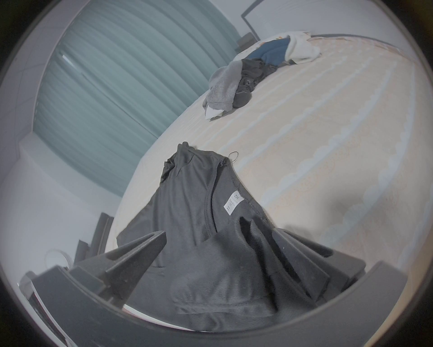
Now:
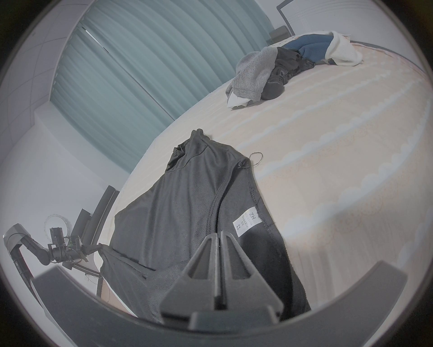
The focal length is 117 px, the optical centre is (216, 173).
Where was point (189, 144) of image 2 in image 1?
[177, 156]
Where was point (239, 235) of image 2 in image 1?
[230, 213]
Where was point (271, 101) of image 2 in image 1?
[241, 109]
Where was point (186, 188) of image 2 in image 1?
[181, 192]
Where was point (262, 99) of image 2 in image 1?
[233, 108]
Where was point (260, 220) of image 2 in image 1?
[242, 198]
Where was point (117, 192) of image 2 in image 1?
[111, 217]
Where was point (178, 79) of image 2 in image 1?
[157, 98]
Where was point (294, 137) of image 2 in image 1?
[260, 134]
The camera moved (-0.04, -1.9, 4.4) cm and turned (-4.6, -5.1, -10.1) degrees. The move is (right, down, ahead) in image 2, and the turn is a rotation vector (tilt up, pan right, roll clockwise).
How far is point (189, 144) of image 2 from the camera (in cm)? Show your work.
In image 1: (177, 156)
Lens distortion: small
Without the rotation = (177, 156) rotated by (4.6, 5.1, 10.1) degrees = (192, 141)
Disparity in x = 192 - 189 = 3 px, too small to triangulate
Depth by eye ≈ 32.7 cm
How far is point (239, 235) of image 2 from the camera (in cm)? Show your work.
In image 1: (230, 213)
Lens distortion: too large to triangulate
Depth by eye ≈ 11.3 cm
